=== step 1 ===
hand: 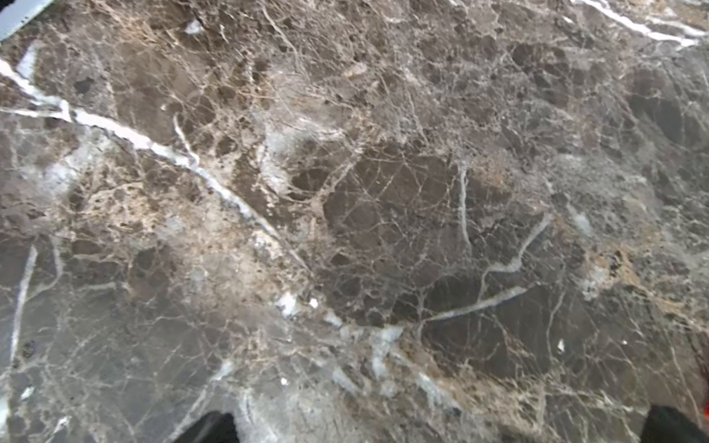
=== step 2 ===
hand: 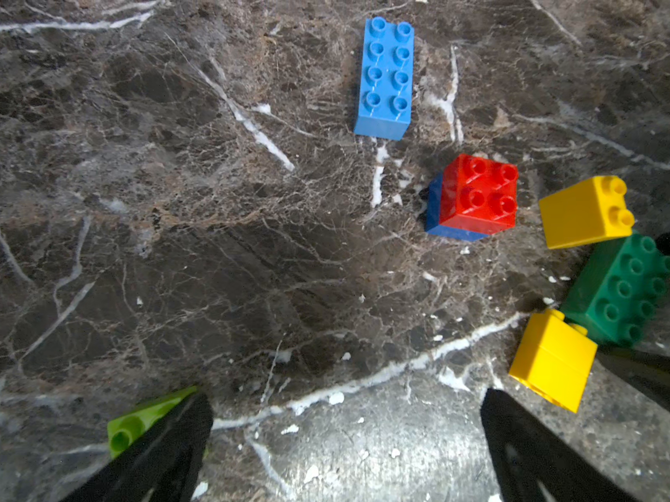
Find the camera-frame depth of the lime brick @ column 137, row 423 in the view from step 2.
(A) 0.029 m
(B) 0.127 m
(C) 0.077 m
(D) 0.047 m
(B) 0.127 m
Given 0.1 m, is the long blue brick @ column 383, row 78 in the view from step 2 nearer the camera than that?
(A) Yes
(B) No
(B) No
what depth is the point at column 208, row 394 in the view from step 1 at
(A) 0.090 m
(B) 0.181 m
(B) 0.181 m
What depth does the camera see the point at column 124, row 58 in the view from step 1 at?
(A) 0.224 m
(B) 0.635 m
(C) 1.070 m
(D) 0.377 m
(A) 0.224 m
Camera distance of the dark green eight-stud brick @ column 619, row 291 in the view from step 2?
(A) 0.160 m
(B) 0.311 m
(A) 0.160 m
